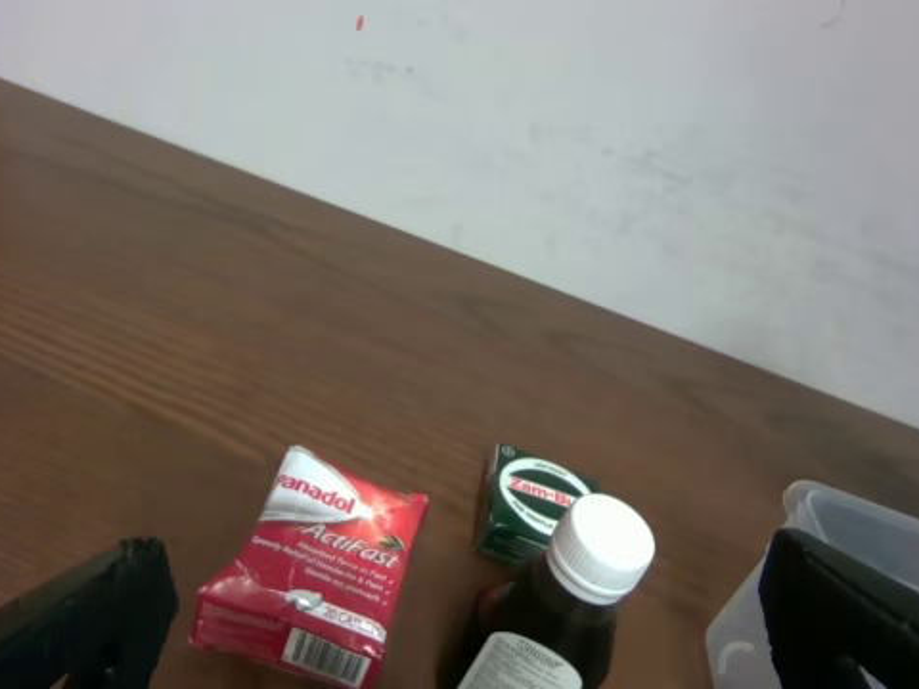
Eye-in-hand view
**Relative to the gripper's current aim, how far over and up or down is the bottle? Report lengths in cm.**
Right: 3.1 cm and down: 9.8 cm.

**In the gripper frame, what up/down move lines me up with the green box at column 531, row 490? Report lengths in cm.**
Down: 14.3 cm.

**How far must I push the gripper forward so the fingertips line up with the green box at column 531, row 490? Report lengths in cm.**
Approximately 19.3 cm.

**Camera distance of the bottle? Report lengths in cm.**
Approximately 20.4 cm.

